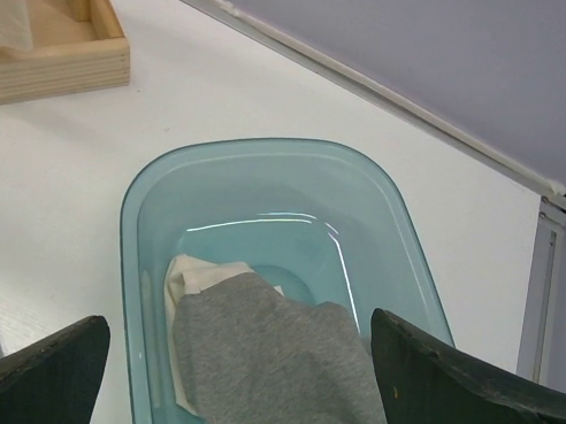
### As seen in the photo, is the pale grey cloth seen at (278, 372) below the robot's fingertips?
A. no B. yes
B

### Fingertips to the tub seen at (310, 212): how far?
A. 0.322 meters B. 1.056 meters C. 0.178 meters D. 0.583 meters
A

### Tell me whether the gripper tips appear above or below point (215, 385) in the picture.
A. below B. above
B

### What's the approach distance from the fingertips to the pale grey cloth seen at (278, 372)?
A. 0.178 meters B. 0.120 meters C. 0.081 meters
C

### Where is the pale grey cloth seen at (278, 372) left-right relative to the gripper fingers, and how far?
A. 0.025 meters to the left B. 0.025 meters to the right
B

